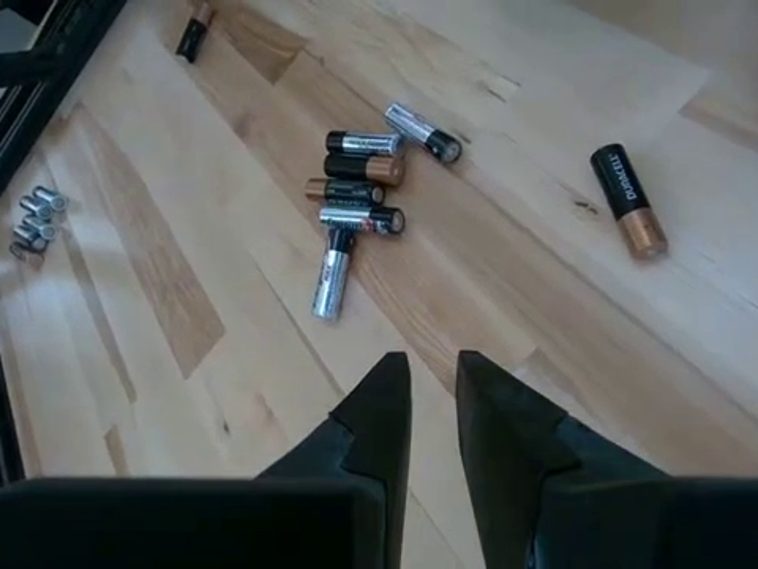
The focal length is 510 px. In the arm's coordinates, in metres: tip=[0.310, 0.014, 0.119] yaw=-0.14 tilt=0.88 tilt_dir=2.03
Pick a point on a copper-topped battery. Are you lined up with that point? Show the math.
Copper-topped battery: pixel (381, 168)
Where the gripper would land if lowered vertically: (575, 418)
Error right in the image ≈ -0.080 m
Error up in the image ≈ 0.133 m
Image right, in the arm's axes = (cos(yaw), sin(yaw)) = (cos(-0.14), sin(-0.14)) = (0.990, -0.140)
Image up, in the arm's axes = (-sin(yaw), cos(yaw)) = (0.140, 0.990)
Move = error right × image right + error up × image up = -0.080 × (0.990, -0.140) + 0.133 × (0.140, 0.990) = (-0.061, 0.143) m
Target = tip + move = (0.310, 0.014) + (-0.061, 0.143) = (0.249, 0.157) m
Distance to move = √((-0.061)² + 0.143²) = 0.155 m
Lined up (within 0.02 m)? 0.155 ≥ 0.02, so no
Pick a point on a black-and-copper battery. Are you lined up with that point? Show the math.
Black-and-copper battery: pixel (645, 236)
Where the gripper would land if lowered vertically: (575, 418)
Error right in the image ≈ 0.037 m
Error up in the image ≈ 0.067 m
Image right, in the arm's axes = (cos(yaw), sin(yaw)) = (cos(-0.14), sin(-0.14)) = (0.990, -0.140)
Image up, in the arm's axes = (-sin(yaw), cos(yaw)) = (0.140, 0.990)
Move = error right × image right + error up × image up = 0.037 × (0.990, -0.140) + 0.067 × (0.140, 0.990) = (0.046, 0.061) m
Target = tip + move = (0.310, 0.014) + (0.046, 0.061) = (0.356, 0.075) m
Distance to move = √(0.046² + 0.061²) = 0.076 m
Lined up (within 0.02 m)? 0.076 ≥ 0.02, so no
